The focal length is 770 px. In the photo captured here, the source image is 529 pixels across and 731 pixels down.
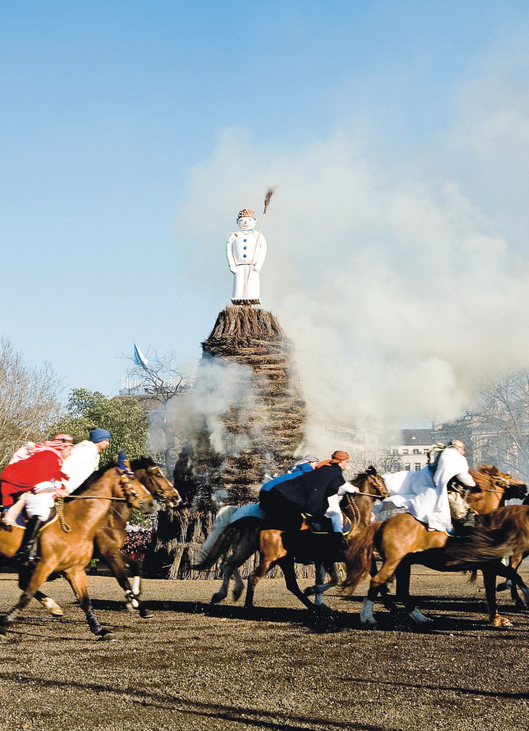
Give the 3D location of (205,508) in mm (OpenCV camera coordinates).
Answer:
(-1370, 3333, 17812)

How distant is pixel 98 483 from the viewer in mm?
8812

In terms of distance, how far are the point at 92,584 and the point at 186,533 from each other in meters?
2.58

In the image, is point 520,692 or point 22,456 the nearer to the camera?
point 520,692

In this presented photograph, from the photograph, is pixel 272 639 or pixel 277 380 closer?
pixel 272 639

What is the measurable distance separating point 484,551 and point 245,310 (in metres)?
10.3

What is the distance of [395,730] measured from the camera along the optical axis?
15.7ft

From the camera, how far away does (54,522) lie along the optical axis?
27.2 feet

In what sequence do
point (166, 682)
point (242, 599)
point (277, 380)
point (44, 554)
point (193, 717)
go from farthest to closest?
point (277, 380) > point (242, 599) > point (44, 554) > point (166, 682) > point (193, 717)

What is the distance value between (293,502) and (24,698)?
4905 mm

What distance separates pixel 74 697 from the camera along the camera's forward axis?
18.4 feet

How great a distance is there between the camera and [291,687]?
19.6 ft

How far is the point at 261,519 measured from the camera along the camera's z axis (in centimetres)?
1071

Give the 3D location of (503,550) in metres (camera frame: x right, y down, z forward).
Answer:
(2.75, 2.13, 8.80)

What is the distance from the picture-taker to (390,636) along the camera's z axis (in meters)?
8.66

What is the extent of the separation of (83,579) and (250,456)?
8835 millimetres

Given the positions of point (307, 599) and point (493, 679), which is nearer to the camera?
point (493, 679)

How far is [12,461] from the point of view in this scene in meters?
8.82

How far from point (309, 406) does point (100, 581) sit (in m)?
6.37

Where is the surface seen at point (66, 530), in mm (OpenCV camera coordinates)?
(-2150, 1799, 8320)

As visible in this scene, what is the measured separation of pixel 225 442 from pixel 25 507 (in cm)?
914

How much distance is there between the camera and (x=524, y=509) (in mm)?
9062

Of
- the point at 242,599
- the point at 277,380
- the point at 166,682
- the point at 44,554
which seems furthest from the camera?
the point at 277,380
